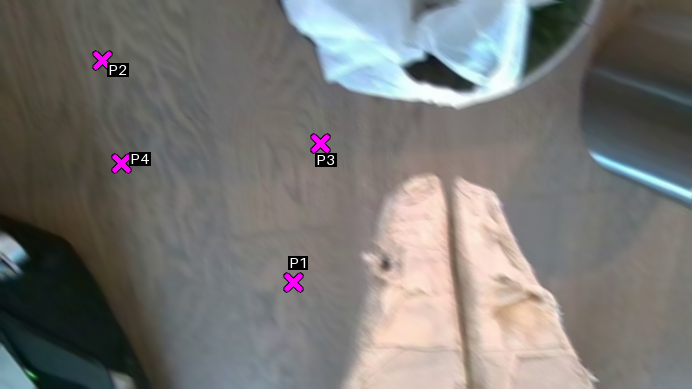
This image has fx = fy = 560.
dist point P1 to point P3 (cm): 19.4
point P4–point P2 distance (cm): 11.6
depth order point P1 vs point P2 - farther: point P1
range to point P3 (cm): 69.5
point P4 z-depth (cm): 67.3
